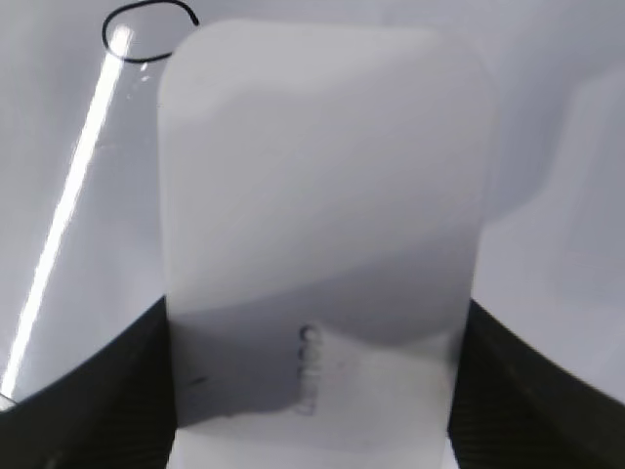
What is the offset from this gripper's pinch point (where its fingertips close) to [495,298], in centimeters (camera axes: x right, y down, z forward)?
(8.8, 1.4, 10.9)

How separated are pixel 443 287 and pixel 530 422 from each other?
0.094ft

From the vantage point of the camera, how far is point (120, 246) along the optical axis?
26.5 centimetres

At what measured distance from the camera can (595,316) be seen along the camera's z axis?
0.222 m

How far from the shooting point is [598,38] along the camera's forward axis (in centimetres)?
19.9

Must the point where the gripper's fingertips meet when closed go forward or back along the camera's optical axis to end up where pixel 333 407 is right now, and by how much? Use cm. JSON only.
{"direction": "back", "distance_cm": 1.9}

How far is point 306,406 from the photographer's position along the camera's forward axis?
10.2 cm

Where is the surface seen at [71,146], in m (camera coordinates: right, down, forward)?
(-0.130, -0.038, 0.259)

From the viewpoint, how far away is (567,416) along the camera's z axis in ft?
0.223

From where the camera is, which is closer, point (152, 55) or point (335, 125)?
point (335, 125)

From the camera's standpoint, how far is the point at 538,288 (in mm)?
225

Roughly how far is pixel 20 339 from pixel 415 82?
0.302 m

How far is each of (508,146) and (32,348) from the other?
28.9cm

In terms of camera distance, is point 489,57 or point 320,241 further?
point 489,57

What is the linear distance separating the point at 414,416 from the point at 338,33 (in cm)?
7.8

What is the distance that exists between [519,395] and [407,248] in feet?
0.099

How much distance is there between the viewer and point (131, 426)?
0.263ft

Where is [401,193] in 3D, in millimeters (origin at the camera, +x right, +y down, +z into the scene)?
(16, -4, 88)

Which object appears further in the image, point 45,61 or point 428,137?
point 45,61

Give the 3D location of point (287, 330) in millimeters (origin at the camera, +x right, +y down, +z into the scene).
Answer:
(-5, 23, 96)

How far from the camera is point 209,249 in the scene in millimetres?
92

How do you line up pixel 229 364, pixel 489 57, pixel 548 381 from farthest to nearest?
pixel 489 57
pixel 229 364
pixel 548 381

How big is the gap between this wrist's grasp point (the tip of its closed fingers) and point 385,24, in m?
0.149

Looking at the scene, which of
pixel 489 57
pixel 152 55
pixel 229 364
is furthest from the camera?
pixel 152 55

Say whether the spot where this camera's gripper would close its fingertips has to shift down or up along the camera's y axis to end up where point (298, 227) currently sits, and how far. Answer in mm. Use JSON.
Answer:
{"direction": "up", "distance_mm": 23}

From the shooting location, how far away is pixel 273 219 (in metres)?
0.090

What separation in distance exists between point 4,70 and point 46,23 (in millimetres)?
36
